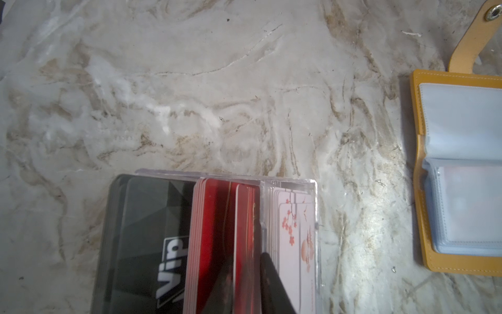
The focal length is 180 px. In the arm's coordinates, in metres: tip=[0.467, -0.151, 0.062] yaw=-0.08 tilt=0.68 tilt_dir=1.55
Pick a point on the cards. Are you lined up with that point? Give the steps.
Cards: pixel (212, 231)
Going straight down, the gripper lands at: (246, 267)
Error right in the image ≈ -0.016 m
Error up in the image ≈ 0.018 m
Image right, in the arm's axes = (cos(yaw), sin(yaw)) = (cos(-0.08), sin(-0.08)) = (0.997, -0.080)
Image up, in the arm's axes = (-sin(yaw), cos(yaw)) = (0.080, 0.997)
Move = error right × image right + error up × image up = -0.016 × (0.997, -0.080) + 0.018 × (0.080, 0.997) = (-0.015, 0.019) m
Target = tip + move = (0.467, -0.151) + (-0.015, 0.019) = (0.452, -0.132) m
Length of the move = √((-0.015)² + 0.019²) = 0.024 m
Lined up (within 0.02 m)? 0.024 ≥ 0.02, so no
